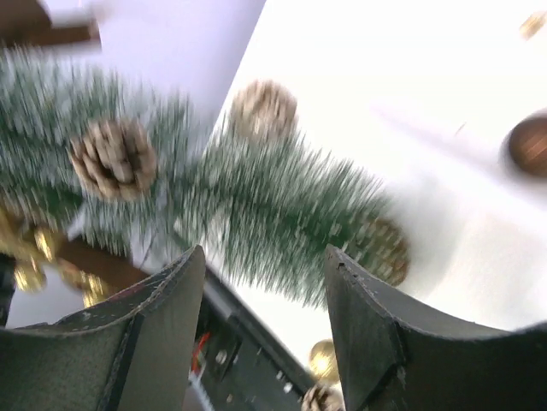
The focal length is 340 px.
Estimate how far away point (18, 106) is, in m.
0.17
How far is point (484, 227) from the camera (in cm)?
27.2
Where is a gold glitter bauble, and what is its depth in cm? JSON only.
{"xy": [323, 366], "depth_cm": 29.3}
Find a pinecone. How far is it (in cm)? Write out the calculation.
Location: (113, 158)
Endpoints: (113, 122), (113, 199)
Span in the image = 199 - 122 = 77 px
Physical span ≈ 3.6 cm
Distance = focal length × physical span / span in the image = 340 × 3.6 / 77 = 15.9 cm
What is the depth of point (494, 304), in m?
0.25
